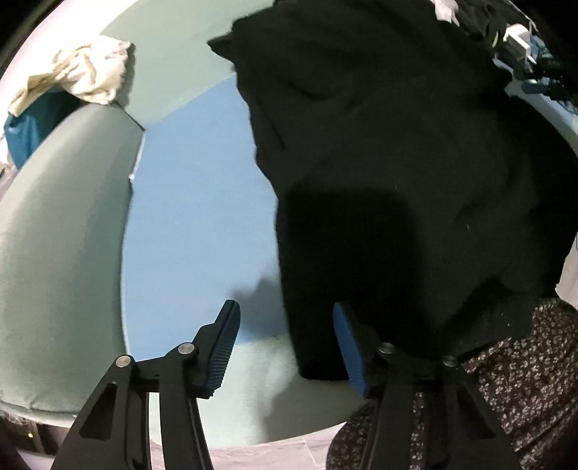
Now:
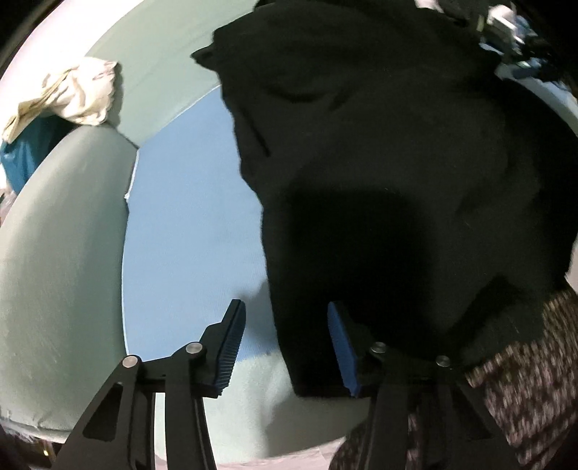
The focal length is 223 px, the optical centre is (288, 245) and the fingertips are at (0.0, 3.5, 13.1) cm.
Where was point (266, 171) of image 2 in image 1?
[281, 162]
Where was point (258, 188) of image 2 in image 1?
[273, 178]
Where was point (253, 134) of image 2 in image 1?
[269, 124]
